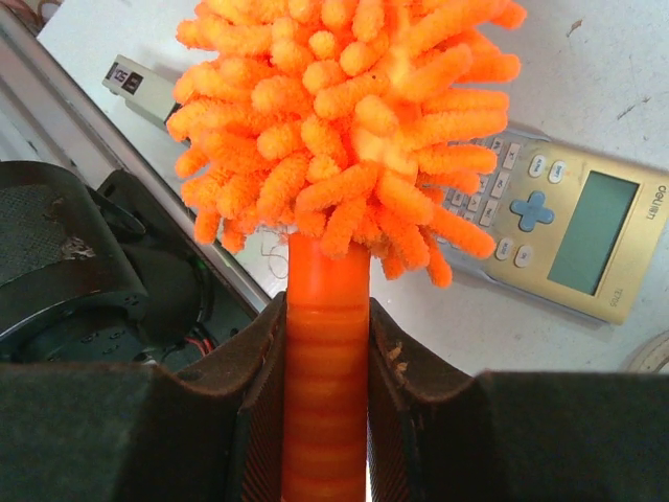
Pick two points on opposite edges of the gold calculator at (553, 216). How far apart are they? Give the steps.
Real size ≈ 7.8 cm
Opposite edges: (526, 291), (578, 149)
Size in the image = √((578 − 526)² + (291 − 149)²) = 151 px
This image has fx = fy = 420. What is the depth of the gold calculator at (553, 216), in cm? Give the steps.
Distance = focal length × real size ÷ size in the image = 420 × 7.8 ÷ 151 = 21.7 cm
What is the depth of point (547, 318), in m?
0.220
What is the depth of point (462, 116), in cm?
10.0
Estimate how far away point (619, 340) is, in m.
0.210
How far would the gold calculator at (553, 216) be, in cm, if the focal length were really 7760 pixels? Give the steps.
Distance = focal length × real size ÷ size in the image = 7760 × 7.8 ÷ 151 = 400.8 cm
